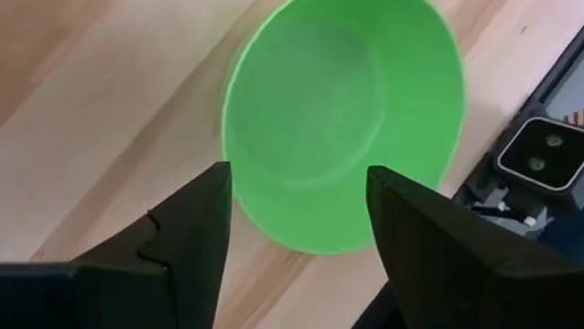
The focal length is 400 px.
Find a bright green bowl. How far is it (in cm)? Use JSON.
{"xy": [345, 119], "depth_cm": 21.9}
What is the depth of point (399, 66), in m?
0.211
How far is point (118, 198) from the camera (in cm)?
18.4
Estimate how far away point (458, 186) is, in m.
0.269
